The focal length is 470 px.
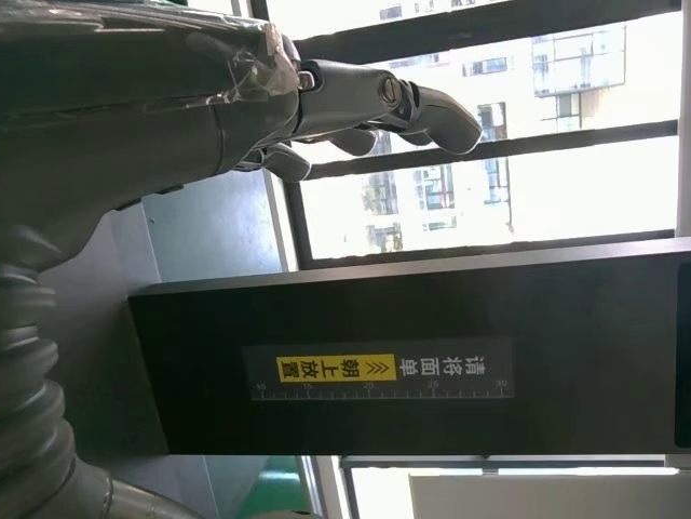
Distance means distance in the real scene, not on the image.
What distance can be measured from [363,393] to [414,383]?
40mm

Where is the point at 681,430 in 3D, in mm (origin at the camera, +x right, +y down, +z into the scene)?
(236, 120, 312)

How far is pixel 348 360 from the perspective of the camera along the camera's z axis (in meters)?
0.354

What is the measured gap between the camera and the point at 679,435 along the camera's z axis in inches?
12.33

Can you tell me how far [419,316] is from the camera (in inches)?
13.19

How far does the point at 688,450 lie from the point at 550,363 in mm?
115

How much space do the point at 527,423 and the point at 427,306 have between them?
0.114 metres

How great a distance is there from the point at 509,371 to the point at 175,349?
0.867ft

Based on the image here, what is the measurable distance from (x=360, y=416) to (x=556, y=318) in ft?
0.540

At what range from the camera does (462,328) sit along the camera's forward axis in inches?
12.99

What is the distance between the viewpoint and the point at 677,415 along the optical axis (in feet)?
1.019

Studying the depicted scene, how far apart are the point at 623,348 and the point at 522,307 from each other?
74 mm

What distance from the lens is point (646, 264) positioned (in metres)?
0.297

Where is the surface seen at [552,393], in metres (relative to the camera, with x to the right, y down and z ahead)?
(0.148, 0.096, 0.326)

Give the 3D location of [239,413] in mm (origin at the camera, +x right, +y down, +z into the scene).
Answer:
(-88, 128, 388)

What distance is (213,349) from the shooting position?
37.9 cm

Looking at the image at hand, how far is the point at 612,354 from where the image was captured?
31.1 centimetres

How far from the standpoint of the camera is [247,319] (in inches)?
14.38
